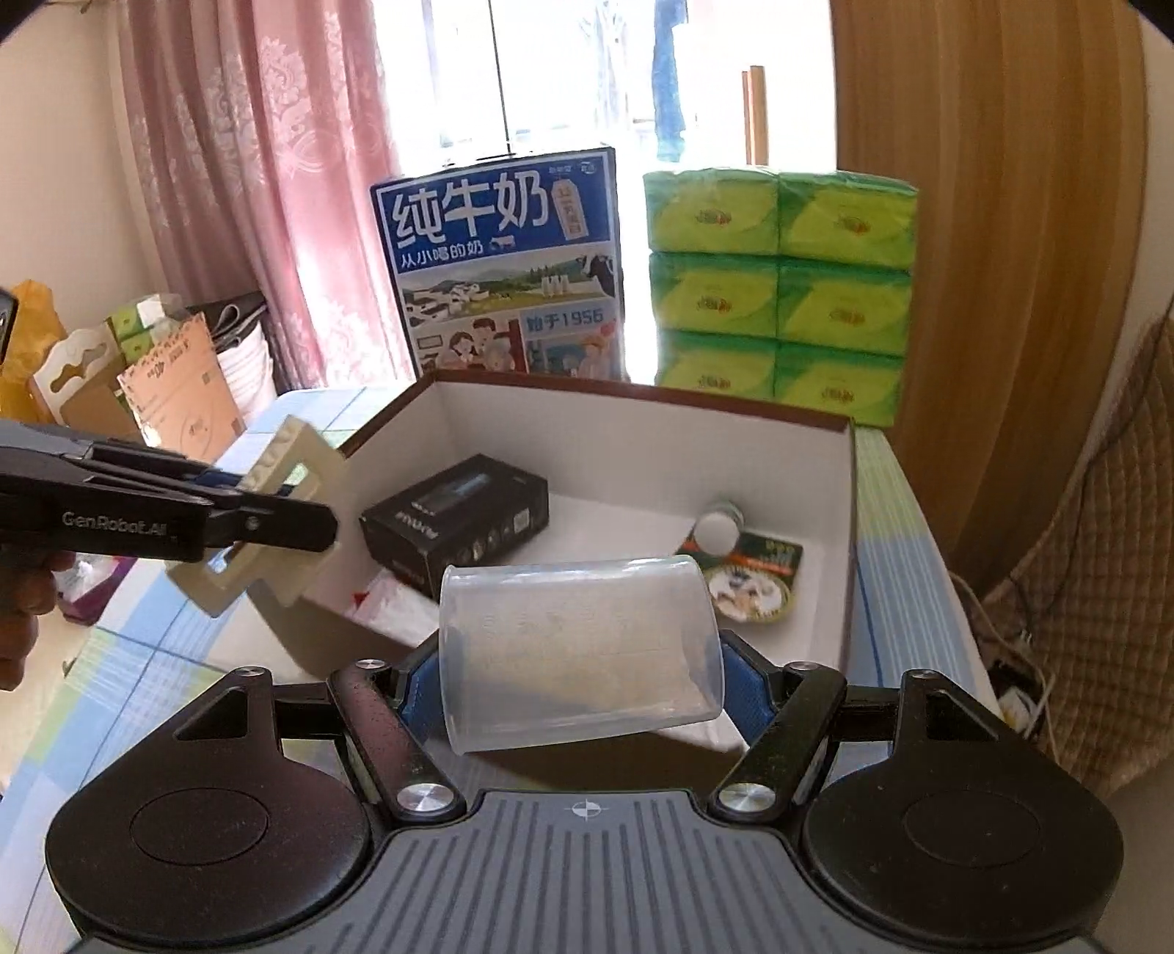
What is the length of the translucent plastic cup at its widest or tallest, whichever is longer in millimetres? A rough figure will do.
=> 65
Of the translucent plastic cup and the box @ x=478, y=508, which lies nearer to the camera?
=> translucent plastic cup
